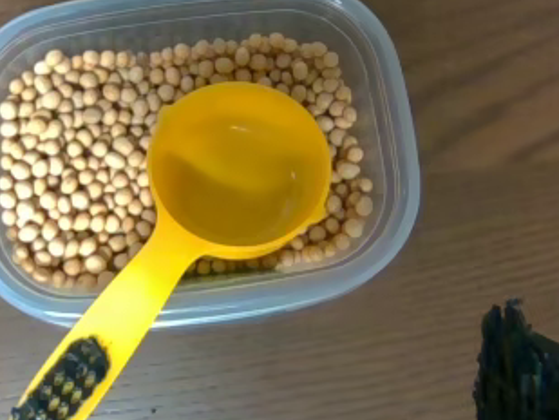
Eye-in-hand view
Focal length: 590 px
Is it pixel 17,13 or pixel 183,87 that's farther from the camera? pixel 17,13
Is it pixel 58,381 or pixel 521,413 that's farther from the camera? pixel 58,381
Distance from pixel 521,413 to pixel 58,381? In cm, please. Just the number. 13.7
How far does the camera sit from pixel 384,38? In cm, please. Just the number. 21.8
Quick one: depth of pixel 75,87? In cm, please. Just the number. 21.9
